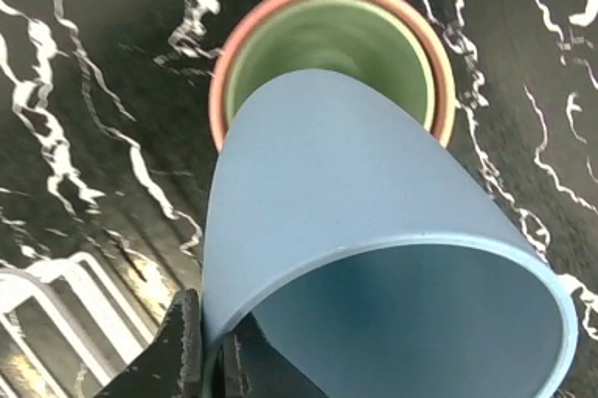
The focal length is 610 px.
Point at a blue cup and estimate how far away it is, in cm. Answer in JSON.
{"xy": [376, 266], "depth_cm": 18.5}
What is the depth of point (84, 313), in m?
0.395
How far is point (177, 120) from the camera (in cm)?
35.6
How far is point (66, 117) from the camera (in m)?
0.364
